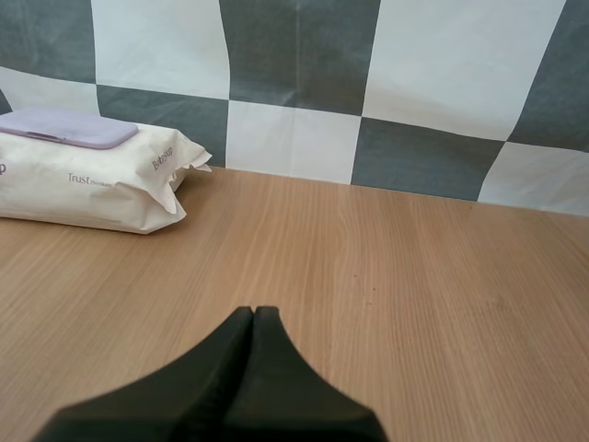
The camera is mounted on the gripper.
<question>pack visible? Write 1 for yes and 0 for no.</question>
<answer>1</answer>
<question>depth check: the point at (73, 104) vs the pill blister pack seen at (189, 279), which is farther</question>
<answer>I'd need a view that shows the pill blister pack, and this one doesn't.</answer>
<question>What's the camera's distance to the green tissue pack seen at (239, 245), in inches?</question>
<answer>I can't find the green tissue pack in this picture.</answer>
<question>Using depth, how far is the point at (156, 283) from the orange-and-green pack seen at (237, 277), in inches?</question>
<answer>I can't see the orange-and-green pack here.</answer>
